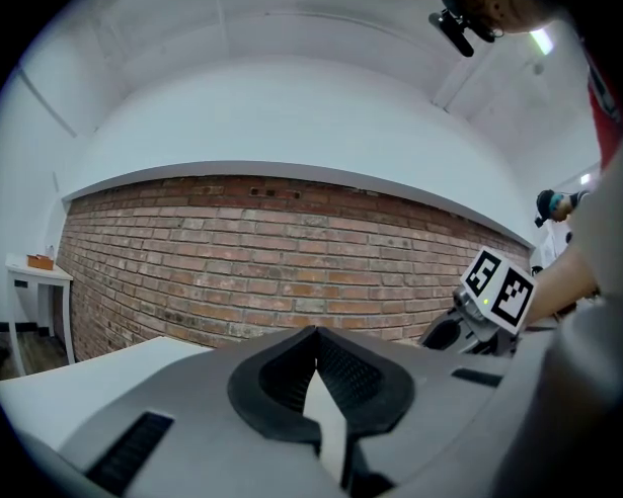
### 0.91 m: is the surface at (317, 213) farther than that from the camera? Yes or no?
no

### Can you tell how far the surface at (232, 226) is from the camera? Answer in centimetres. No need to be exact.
61 cm

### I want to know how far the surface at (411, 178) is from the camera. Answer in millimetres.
607 mm

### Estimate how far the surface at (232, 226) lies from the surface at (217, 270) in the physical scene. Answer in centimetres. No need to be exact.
20 cm

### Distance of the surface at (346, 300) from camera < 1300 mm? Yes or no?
yes

